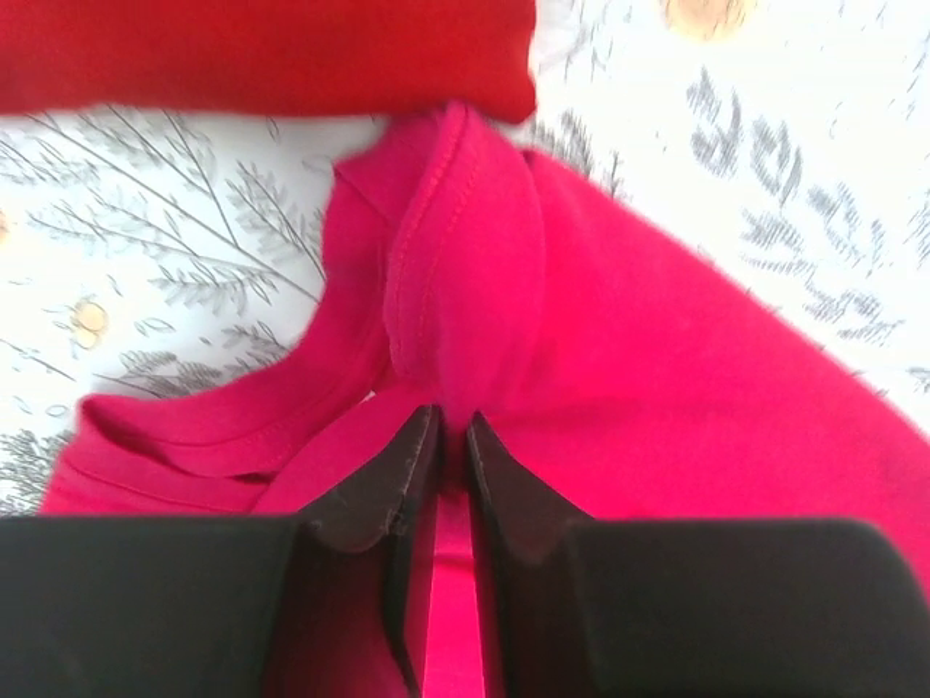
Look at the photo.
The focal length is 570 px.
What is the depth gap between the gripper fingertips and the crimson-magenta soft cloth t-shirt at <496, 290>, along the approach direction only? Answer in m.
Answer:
approx. 0.025 m
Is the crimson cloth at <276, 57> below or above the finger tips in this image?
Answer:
above
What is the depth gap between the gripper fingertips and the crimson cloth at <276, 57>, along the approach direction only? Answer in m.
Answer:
approx. 0.081 m
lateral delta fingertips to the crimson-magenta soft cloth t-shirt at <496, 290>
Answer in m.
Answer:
right: 0.012 m
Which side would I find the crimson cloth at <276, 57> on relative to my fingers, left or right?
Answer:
left
